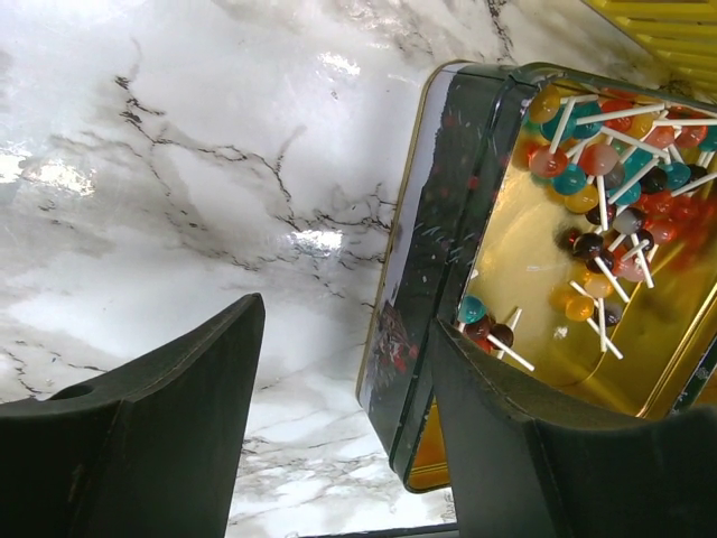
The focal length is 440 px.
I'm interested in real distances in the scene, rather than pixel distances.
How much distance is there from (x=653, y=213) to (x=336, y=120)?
0.584ft

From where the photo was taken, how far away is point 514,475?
0.07 m

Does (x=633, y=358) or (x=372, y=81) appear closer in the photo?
(x=372, y=81)

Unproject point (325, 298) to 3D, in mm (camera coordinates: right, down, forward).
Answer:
(-16, 11, 192)

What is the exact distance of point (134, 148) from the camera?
13.9 cm

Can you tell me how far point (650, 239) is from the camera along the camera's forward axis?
231 mm

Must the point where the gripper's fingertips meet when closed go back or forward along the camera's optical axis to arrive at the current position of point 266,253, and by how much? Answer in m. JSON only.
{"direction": "forward", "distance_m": 0.023}

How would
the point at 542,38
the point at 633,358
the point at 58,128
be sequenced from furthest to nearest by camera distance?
the point at 633,358
the point at 542,38
the point at 58,128

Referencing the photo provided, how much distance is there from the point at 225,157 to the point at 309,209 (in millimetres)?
36

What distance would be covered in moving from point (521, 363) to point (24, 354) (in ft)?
0.78

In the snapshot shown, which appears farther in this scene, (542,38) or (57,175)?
(542,38)

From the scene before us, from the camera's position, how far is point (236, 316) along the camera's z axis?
13.2 cm

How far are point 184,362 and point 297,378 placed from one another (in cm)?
11.7

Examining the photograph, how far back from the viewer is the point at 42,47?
0.12 metres

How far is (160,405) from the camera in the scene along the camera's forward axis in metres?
0.07

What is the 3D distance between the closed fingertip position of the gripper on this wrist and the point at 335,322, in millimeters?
51

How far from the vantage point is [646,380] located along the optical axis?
0.26m

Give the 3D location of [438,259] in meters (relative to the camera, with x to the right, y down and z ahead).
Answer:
(0.027, -0.005, 0.154)

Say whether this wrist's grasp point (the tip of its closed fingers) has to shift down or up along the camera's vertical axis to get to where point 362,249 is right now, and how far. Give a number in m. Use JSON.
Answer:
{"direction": "up", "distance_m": 0.029}

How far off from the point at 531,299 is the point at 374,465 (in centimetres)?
13.3

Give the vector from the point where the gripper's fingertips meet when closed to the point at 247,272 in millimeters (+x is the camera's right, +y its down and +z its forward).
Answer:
(-39, -19, 24)

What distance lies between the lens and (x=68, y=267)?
0.485 feet

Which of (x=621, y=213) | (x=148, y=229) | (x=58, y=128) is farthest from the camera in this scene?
(x=621, y=213)

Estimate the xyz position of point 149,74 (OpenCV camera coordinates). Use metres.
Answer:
(-0.064, -0.060, 0.131)

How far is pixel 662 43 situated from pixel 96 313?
0.766ft

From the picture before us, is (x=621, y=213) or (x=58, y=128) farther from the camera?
(x=621, y=213)

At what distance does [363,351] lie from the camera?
0.21m
